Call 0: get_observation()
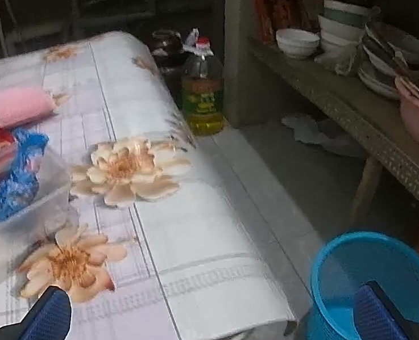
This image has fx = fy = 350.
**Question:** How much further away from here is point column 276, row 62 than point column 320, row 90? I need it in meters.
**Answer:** 0.181 m.

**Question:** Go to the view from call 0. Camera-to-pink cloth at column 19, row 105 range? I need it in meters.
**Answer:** 0.420 m.

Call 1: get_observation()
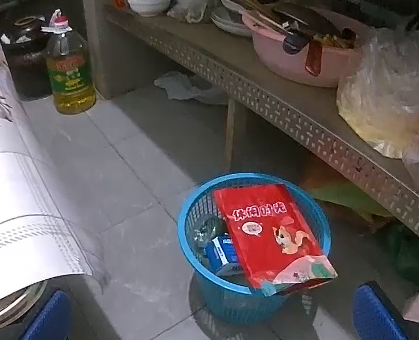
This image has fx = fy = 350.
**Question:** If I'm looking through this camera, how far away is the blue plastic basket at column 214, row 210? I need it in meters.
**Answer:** 0.613 m.

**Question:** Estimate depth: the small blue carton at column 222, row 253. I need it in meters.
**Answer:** 0.500 m.

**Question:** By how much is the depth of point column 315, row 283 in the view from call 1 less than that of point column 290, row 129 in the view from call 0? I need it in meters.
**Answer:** 0.862 m.

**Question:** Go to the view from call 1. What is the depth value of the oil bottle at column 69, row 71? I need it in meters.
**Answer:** 1.095 m.

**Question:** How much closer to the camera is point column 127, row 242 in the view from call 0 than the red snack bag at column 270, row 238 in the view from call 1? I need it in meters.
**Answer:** 0.264 m.

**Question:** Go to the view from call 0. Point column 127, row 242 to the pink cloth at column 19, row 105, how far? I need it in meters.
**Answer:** 0.285 m.

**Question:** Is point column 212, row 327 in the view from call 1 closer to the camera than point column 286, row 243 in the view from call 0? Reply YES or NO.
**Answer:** YES.

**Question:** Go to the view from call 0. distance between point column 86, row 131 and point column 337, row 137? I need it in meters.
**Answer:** 0.997 m.

